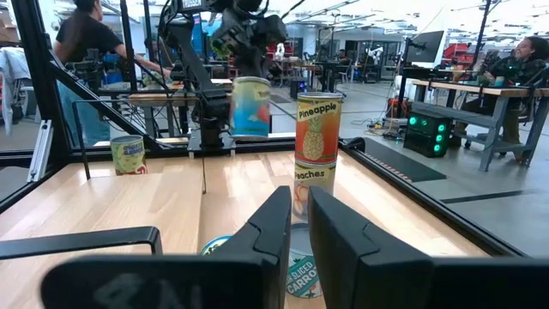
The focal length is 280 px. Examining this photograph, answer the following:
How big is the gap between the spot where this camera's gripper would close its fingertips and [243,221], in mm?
360

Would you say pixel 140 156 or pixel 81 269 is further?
pixel 140 156

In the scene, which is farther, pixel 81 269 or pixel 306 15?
pixel 306 15

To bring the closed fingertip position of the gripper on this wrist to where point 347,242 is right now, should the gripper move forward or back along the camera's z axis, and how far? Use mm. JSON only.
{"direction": "back", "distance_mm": 45}

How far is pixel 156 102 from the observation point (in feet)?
6.188

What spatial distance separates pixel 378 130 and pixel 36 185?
3.776m

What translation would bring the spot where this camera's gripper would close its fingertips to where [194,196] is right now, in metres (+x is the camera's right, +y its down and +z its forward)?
(-0.138, 0.047, 0.326)

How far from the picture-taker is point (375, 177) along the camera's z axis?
24.44 inches

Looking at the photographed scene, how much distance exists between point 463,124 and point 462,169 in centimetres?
74.5

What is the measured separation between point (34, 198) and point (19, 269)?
305 millimetres

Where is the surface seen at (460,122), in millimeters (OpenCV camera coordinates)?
(2167, -374, 3209)

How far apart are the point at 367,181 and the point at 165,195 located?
409mm

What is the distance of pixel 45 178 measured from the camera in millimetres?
595

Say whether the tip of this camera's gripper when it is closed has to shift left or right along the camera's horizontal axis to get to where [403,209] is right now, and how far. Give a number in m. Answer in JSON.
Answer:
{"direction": "right", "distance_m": 0.219}

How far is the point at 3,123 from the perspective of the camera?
124.06 inches

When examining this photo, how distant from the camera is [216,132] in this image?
741 millimetres

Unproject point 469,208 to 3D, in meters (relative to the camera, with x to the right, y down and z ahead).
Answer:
(1.467, 0.406, 2.065)

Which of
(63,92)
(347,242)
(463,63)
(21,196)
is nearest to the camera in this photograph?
(347,242)

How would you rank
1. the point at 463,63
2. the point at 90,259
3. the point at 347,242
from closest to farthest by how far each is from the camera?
the point at 90,259 < the point at 347,242 < the point at 463,63

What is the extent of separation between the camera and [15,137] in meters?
2.836

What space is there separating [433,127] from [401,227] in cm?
301.7

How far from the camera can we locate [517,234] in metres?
1.766

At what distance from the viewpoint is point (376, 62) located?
478.2cm

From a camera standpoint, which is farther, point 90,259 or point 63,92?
point 63,92

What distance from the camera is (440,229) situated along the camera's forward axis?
1.412 feet

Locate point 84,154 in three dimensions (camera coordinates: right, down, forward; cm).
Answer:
(-38.5, 0.0, 55.4)

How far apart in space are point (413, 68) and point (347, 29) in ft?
6.561
